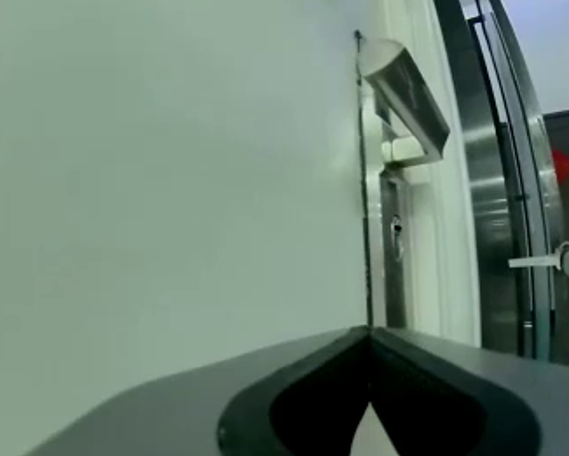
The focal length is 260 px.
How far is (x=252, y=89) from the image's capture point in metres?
0.13

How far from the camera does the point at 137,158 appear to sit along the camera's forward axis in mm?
93

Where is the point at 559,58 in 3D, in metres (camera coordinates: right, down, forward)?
(3.180, -2.024, 1.618)

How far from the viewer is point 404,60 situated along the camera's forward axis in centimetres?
9.6

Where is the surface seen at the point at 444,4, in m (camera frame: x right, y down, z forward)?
(0.409, -0.631, 0.484)

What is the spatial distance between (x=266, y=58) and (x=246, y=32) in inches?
0.72

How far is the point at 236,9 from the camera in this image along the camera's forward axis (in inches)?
4.73

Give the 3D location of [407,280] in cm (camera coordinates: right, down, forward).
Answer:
(11.0, 5.1, 22.3)

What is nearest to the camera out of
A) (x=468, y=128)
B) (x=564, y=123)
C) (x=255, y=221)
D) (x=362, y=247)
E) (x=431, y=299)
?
(x=255, y=221)

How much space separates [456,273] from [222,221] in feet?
0.85

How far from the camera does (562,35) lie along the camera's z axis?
5.013 feet

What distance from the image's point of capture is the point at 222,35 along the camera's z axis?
11.6 centimetres

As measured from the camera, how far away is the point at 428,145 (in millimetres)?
167

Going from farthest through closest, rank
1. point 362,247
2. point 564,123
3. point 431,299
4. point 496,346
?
point 564,123 → point 496,346 → point 431,299 → point 362,247

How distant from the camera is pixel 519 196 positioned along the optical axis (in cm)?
40.0

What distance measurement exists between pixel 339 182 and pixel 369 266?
2.72 inches

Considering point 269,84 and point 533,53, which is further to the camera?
point 533,53

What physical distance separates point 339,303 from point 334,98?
0.15 m

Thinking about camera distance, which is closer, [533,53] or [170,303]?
[170,303]

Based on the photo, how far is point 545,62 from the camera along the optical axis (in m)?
1.76

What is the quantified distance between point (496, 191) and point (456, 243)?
10.79 inches

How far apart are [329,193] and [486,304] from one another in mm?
464

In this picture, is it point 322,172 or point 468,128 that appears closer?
point 322,172
